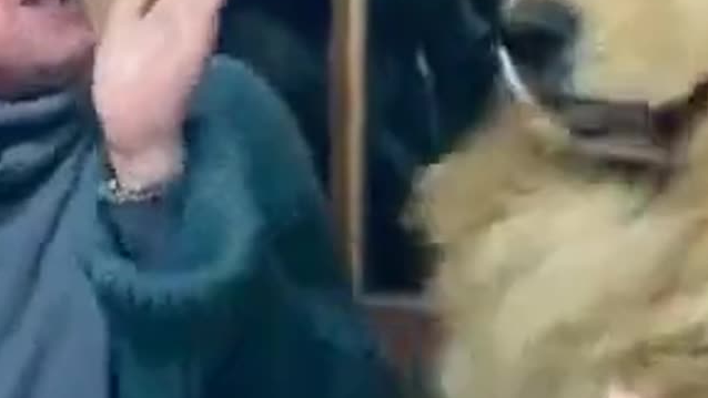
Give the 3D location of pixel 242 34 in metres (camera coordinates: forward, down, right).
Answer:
(1.00, -0.08, -0.06)

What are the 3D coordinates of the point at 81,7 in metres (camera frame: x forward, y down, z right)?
(0.96, -0.09, -0.13)

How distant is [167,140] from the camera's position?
0.90 m

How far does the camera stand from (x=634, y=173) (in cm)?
86

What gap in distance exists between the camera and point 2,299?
3.15 feet

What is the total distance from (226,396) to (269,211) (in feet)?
0.31

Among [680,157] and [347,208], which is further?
[347,208]

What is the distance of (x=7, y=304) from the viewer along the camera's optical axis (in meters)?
0.96

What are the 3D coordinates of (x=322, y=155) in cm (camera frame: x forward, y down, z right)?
(101, -2, -2)

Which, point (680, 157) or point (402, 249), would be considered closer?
point (680, 157)

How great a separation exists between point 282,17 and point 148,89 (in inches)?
5.3

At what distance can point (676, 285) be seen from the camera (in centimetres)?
83

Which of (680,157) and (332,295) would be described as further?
(332,295)

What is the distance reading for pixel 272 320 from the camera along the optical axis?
95 cm

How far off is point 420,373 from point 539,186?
5.3 inches

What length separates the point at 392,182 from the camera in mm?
1002

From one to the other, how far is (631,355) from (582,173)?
10cm

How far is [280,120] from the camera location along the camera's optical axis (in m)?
1.00

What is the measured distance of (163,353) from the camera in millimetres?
913

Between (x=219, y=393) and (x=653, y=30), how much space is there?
0.29 meters

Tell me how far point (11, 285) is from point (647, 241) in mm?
321
